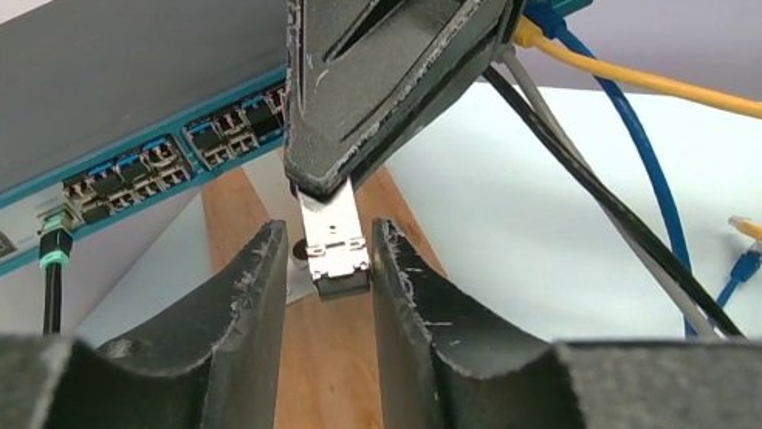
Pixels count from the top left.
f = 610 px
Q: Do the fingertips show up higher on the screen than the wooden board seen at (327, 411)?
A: Yes.
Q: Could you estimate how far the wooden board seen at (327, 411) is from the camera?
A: 480 millimeters.
